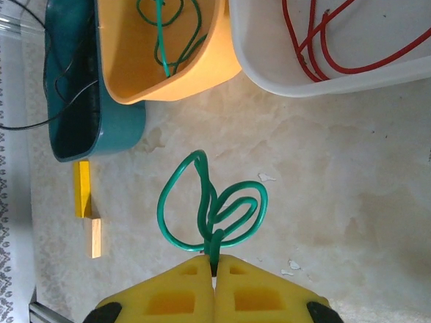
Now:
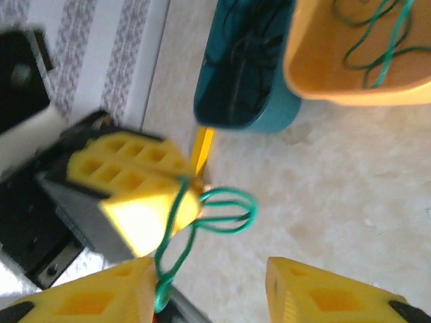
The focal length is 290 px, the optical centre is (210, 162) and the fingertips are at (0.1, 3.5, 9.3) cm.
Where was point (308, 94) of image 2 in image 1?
[126, 100]
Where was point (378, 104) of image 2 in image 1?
[197, 91]
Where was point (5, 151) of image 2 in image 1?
out of view
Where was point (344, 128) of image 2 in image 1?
[184, 122]
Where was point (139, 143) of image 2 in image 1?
out of view
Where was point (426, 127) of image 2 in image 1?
[237, 101]
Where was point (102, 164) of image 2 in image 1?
out of view
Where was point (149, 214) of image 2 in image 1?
out of view
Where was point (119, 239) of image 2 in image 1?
out of view
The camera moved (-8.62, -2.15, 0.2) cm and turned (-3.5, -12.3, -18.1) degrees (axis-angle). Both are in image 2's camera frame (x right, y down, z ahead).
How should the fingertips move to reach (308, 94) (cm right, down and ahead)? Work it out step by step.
Match in image 1: (126, 100)
Lens distortion: small
Without the rotation = (126, 100) rotated by (3.5, 12.3, 18.1) degrees = (214, 70)
Shift in x = 214 - 308 = -94 px
Pixels from centre = 214 - 210 = 4 px
Depth = (focal length * move right - pixels from centre * move ahead) / shift = (290 * (-8.62) - 4 * 0.2) / (-94) = (-2499.8 - 0.8) / (-94) = -2500.6 / (-94) = 26.6 cm
Right of the camera = (x - centre x) * depth / focal length = (308 - 210) * 26.6 / 290 = 9.0 cm
Down from the camera = (y - centre y) * depth / focal length = (94 - 162) * 26.6 / 290 = -6.2 cm
From the fingertips = (right, down, depth) - fingertips = (9.0, -6.2, 26.6) - (0.1, 3.5, 9.3) = (8.9, -9.7, 17.3) cm
Between the fingers? no
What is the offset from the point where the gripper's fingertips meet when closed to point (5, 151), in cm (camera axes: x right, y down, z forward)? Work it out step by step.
Match in image 1: out of view, so can't triangulate
Depth ~ 14.1 cm
Right of the camera = (x - centre x) * depth / focal length = (5 - 210) * 14.1 / 290 = -10.0 cm
Down from the camera = (y - centre y) * depth / focal length = (151 - 162) * 14.1 / 290 = -0.5 cm
From the fingertips = (right, down, depth) - fingertips = (-10.0, -0.5, 14.1) - (0.1, 3.5, 9.3) = (-10.1, -4.0, 4.8) cm
Between the fingers? no
